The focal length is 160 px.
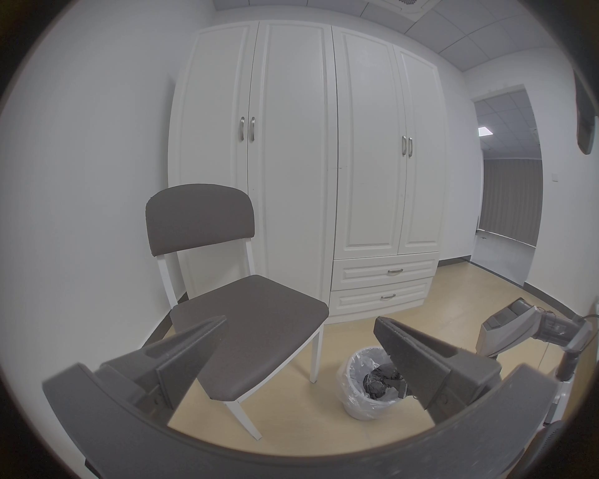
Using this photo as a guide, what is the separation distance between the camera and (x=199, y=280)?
29.40 inches

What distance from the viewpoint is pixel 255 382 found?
0.24m

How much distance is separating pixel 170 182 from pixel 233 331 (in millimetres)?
717

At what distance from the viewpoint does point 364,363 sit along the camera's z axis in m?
0.46

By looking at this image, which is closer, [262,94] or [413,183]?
[262,94]

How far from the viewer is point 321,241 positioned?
77.3 cm

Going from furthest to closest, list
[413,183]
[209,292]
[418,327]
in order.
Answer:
1. [418,327]
2. [413,183]
3. [209,292]

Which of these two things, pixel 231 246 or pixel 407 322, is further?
pixel 407 322

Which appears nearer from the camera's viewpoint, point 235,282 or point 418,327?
point 235,282

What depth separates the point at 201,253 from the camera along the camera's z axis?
0.71 metres

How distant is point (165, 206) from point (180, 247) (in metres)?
0.13

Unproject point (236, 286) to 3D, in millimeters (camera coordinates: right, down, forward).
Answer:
(-234, 169, 563)

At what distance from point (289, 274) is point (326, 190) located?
1.457 ft

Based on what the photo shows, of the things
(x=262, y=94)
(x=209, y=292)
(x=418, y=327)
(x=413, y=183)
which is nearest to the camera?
(x=209, y=292)

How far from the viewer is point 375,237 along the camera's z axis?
0.81 m

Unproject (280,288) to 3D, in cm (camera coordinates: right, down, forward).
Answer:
(-6.8, 17.1, 55.6)

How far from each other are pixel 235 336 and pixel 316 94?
962 mm

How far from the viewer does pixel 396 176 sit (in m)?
0.73

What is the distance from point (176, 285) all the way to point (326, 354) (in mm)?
1035

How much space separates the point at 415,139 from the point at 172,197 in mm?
1145

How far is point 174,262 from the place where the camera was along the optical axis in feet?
3.08

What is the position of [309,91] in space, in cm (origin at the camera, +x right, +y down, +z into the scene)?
(4.5, -68.0, 57.4)

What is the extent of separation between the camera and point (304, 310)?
0.44 metres
